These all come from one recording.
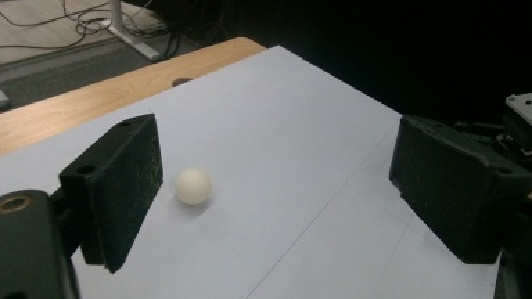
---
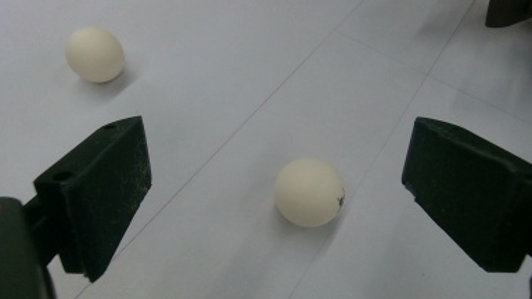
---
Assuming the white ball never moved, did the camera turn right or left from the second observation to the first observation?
right
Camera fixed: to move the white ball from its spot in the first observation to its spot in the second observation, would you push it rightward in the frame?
yes
